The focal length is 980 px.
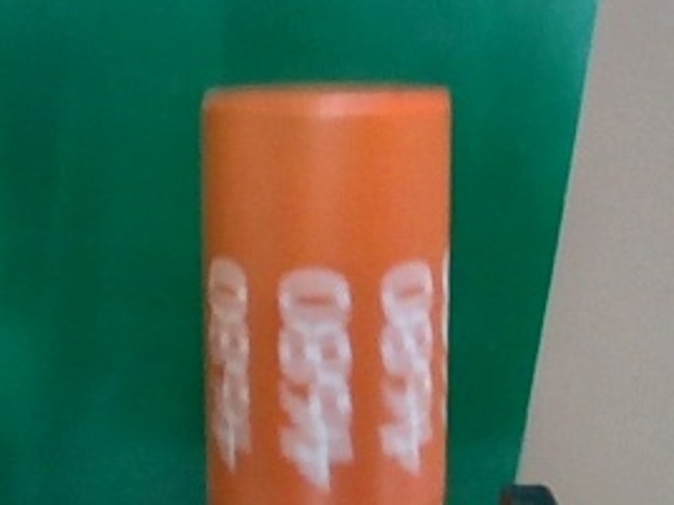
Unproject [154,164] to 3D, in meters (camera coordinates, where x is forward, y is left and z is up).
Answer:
(0.189, 0.036, 0.017)

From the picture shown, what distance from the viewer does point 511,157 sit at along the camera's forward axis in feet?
0.671

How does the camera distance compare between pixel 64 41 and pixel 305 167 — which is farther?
pixel 64 41

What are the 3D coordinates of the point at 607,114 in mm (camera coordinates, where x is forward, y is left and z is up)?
(289, -79, 41)

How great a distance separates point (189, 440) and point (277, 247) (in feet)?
0.224

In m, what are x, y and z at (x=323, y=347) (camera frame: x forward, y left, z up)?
(0.155, 0.002, -0.015)

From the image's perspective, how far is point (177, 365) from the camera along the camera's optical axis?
0.200m

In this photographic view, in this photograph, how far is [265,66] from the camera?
0.190 metres

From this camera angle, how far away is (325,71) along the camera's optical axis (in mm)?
192

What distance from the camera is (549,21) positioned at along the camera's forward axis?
0.200 meters

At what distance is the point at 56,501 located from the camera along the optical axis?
0.659 feet

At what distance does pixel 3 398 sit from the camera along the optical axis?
19.3cm

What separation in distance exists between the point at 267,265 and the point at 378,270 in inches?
0.68

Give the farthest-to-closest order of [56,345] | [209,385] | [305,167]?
[56,345] > [209,385] > [305,167]

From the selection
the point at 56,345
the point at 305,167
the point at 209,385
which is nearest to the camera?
the point at 305,167

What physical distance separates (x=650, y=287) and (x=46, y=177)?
19.5cm

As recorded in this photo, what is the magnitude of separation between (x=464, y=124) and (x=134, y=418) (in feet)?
0.295

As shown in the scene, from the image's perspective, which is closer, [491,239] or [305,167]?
[305,167]

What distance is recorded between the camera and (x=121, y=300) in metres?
0.194

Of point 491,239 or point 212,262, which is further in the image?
point 491,239

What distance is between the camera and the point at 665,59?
29.0 cm

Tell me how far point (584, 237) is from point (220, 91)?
146 mm
